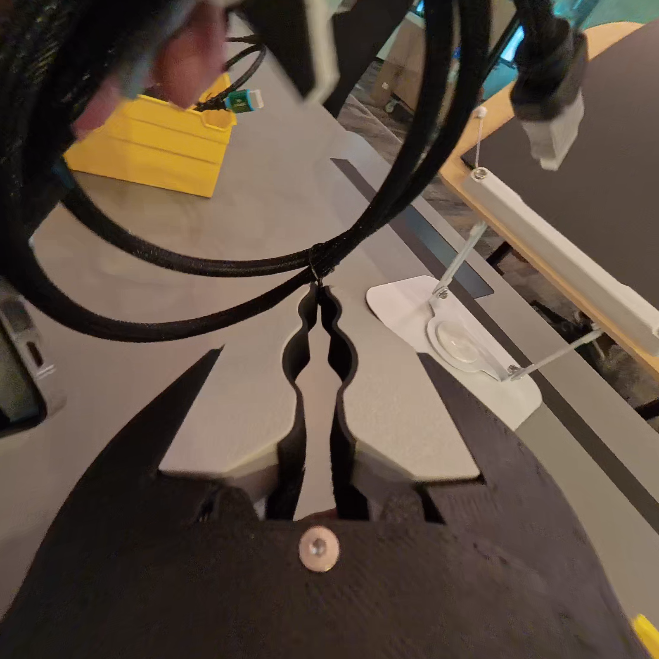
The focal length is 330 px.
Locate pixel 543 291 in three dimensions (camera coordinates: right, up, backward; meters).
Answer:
(1.515, 0.282, -2.423)

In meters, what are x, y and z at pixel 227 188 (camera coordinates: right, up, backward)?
(-0.142, 0.196, -0.448)

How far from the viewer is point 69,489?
0.195 metres

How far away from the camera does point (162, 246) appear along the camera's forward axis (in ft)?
1.104

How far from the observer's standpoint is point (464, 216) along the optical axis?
2.716m

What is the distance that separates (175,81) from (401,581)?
11.6 centimetres

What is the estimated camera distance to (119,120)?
31.7 centimetres

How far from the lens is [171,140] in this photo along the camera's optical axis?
13.55 inches

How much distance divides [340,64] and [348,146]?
581 mm

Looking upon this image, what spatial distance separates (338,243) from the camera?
157 mm

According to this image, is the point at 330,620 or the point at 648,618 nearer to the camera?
the point at 330,620

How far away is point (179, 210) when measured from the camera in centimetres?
38.1

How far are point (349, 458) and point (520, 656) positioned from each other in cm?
3.8

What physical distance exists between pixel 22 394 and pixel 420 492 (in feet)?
0.364

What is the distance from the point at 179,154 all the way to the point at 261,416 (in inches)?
15.27

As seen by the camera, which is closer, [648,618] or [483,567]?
[483,567]

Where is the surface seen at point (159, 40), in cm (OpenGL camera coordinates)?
(-3.9, 6.7, -7.3)

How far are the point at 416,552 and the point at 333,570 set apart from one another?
1.3 cm

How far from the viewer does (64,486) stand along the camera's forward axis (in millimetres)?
195

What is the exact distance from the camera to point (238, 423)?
7.3 centimetres

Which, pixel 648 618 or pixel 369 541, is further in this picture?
pixel 648 618
